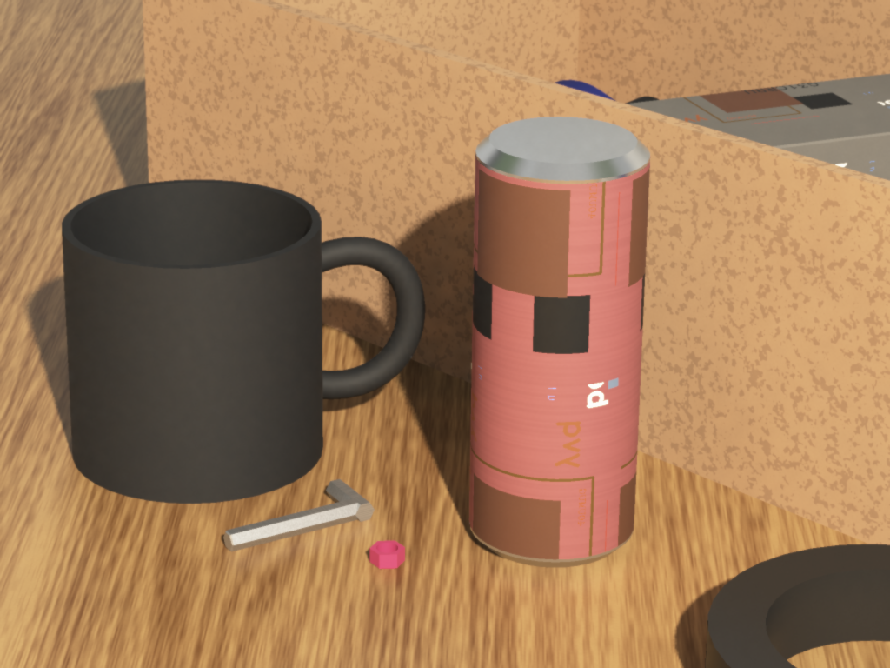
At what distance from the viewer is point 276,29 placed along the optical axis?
97.6 cm

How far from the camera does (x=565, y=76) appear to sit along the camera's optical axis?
47.96 inches

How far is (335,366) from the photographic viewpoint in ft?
3.165

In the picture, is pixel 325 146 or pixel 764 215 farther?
pixel 325 146

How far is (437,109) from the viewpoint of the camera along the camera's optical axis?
36.43 inches

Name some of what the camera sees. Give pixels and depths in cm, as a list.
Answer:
- can [557, 338]: 78.5 cm
- nut [387, 554]: 81.5 cm

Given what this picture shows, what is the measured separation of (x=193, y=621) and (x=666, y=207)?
21.1cm

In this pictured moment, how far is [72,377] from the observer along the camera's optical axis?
2.850 ft

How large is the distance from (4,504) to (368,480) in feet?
0.396

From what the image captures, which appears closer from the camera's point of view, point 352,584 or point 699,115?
point 352,584

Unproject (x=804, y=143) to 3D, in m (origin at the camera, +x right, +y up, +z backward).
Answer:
(0.134, 0.071, -0.967)

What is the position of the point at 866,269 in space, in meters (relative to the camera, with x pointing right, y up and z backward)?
(0.131, 0.020, -0.807)

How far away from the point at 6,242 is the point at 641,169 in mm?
387

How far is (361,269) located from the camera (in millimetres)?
978

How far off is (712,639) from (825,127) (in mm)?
312

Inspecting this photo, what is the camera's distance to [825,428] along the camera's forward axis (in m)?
0.837

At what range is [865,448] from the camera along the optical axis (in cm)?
82.7

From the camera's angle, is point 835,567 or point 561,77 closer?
point 835,567
